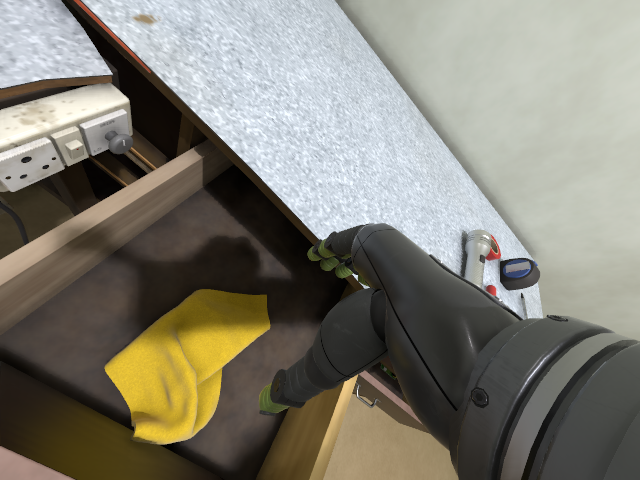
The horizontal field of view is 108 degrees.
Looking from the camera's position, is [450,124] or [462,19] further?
[450,124]

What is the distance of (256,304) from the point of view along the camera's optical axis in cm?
39.7

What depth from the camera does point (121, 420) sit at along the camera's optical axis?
10.72 inches

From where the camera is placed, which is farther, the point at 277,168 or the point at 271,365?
the point at 271,365

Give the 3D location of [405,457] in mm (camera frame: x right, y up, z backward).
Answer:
(421, -1072, -1153)

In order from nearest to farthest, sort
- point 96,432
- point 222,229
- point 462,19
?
point 96,432 → point 222,229 → point 462,19

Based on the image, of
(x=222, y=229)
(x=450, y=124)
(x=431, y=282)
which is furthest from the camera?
(x=450, y=124)

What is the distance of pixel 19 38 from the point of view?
204 millimetres

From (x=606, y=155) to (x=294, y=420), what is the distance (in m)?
0.85

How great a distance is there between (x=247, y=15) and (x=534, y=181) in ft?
2.49

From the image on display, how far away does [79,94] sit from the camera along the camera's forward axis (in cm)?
22.9

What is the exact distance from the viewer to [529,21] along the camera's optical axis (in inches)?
17.77

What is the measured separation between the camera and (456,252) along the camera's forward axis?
1.563 feet

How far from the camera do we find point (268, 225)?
463mm

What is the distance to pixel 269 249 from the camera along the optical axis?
0.45 meters

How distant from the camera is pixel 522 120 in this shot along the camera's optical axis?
55.4 centimetres

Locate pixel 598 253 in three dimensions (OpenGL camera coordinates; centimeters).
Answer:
(80.7, -3.9, -67.8)

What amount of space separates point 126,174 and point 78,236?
365 mm

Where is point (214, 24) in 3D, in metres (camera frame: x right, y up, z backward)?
(-0.137, 0.280, -0.305)

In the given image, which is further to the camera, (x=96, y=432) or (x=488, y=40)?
(x=488, y=40)

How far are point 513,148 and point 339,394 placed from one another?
27.68 inches

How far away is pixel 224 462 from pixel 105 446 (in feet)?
0.54

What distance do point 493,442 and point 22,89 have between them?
14.54 inches
